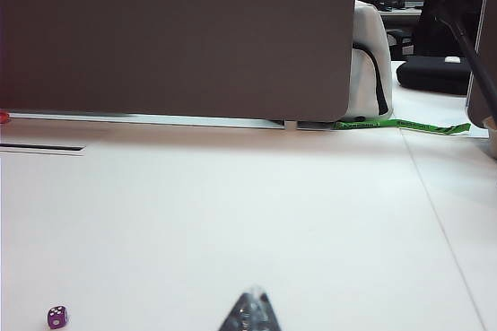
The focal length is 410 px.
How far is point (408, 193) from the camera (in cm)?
52.9
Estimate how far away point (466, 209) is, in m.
0.492
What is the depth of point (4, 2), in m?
0.690
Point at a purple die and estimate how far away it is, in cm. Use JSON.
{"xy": [57, 317], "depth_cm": 31.6}
